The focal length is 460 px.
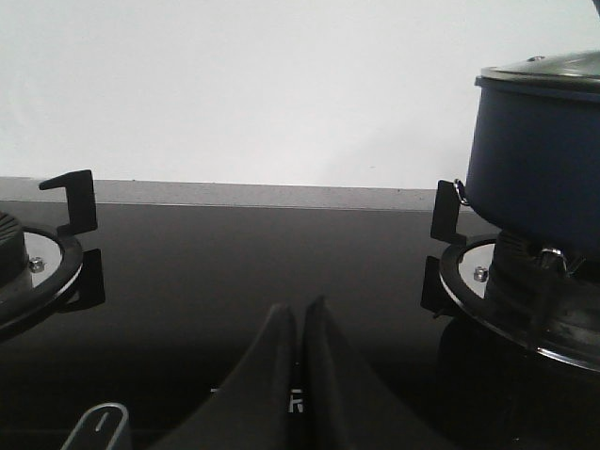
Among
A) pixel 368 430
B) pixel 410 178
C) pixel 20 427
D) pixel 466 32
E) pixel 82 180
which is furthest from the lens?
pixel 410 178

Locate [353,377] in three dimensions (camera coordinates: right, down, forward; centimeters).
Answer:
(0.9, 2.6, 8.2)

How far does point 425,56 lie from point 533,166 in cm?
30.8

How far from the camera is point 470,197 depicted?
298 millimetres

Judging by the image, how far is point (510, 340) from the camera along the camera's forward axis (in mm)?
276

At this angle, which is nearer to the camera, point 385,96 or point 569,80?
point 569,80

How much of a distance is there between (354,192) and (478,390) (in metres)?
0.328

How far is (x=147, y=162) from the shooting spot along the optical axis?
550 mm

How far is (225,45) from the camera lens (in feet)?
1.647

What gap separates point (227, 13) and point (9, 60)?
0.242m

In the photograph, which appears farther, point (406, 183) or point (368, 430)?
point (406, 183)

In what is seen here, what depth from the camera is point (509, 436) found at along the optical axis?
0.217m

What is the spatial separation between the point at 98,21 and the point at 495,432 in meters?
0.511

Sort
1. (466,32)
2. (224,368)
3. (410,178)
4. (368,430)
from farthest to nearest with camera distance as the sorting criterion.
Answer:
1. (410,178)
2. (466,32)
3. (224,368)
4. (368,430)

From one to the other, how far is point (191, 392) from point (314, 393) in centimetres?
16.2

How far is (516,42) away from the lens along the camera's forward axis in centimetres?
51.0

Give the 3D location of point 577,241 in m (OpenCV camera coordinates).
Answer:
(0.143, 0.008, 0.241)

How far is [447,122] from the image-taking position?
54.1 cm

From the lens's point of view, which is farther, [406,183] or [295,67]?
[406,183]

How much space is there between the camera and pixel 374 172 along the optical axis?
56.3 centimetres

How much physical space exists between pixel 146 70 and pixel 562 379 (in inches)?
18.69

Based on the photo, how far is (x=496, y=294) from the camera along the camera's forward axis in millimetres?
300

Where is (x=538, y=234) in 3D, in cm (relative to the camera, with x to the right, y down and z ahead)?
(12.9, 0.5, 25.3)
